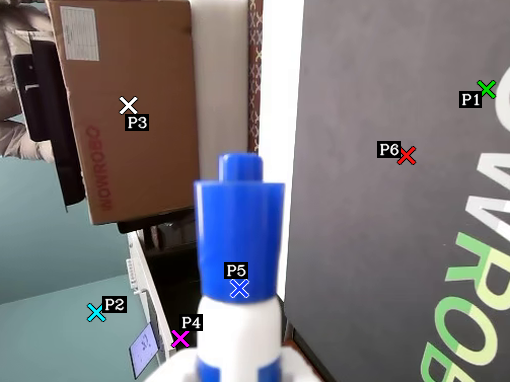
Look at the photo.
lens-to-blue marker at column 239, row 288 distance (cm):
8.2
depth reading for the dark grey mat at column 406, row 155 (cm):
22.2
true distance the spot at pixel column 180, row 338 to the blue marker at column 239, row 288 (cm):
210.3
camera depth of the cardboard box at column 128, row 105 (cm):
58.5
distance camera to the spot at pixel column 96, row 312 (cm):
224.9
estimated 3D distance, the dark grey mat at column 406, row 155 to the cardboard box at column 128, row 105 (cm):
48.8
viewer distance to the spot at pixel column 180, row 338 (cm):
197.7
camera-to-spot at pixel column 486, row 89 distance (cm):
17.4
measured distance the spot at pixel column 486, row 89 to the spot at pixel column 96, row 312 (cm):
250.7
